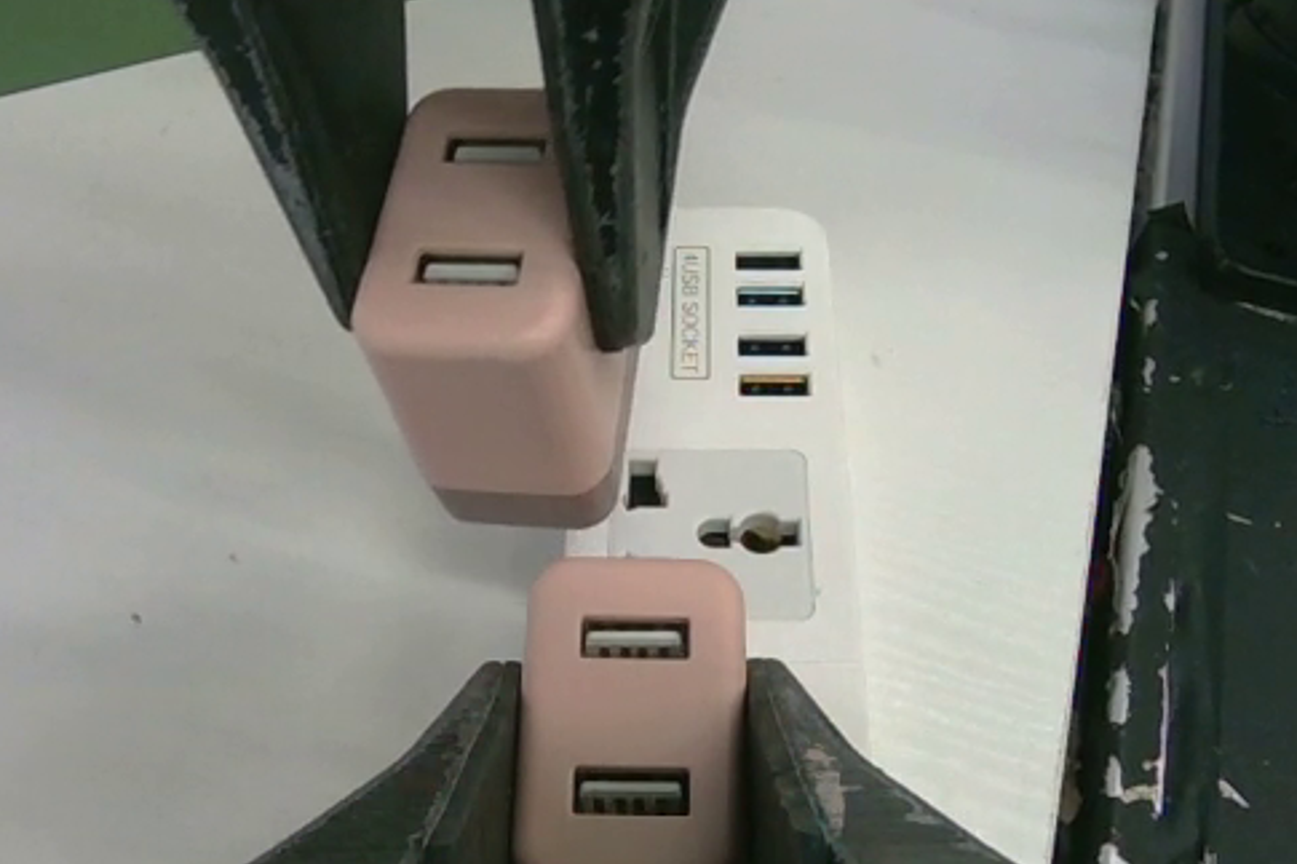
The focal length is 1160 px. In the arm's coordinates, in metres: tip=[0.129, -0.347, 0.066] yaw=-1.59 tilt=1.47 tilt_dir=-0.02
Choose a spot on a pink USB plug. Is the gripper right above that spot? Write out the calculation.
Pink USB plug: pixel (504, 389)
Where the gripper would land: (636, 686)
Error right in the picture ≈ -0.016 m
Error up in the picture ≈ 0.020 m
Picture right, in the arm's axes = (cos(yaw), sin(yaw)) = (cos(-1.59), sin(-1.59)) = (-0.019, -1.000)
Picture up, in the arm's axes = (-sin(yaw), cos(yaw)) = (1.000, -0.019)
Move = error right · picture right + error up · picture up = -0.016 · (-0.019, -1.000) + 0.020 · (1.000, -0.019) = (0.020, 0.016) m
Target = tip + move = (0.129, -0.347) + (0.020, 0.016) = (0.149, -0.331) m
Length of the move = √(0.020² + 0.016²) = 0.026 m
Lined up (within 0.02 m)? 0.026 ≥ 0.02, so no
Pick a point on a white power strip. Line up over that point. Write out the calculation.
White power strip: pixel (731, 490)
Where the gripper would land: (636, 686)
Error right in the picture ≈ 0.016 m
Error up in the picture ≈ 0.051 m
Picture right, in the arm's axes = (cos(yaw), sin(yaw)) = (cos(-1.59), sin(-1.59)) = (-0.019, -1.000)
Picture up, in the arm's axes = (-sin(yaw), cos(yaw)) = (1.000, -0.019)
Move = error right · picture right + error up · picture up = 0.016 · (-0.019, -1.000) + 0.051 · (1.000, -0.019) = (0.051, -0.017) m
Target = tip + move = (0.129, -0.347) + (0.051, -0.017) = (0.180, -0.364) m
Length of the move = √(0.051² + (-0.017)²) = 0.054 m
Lined up to begin with (within 0.02 m)? 0.054 ≥ 0.02, so no
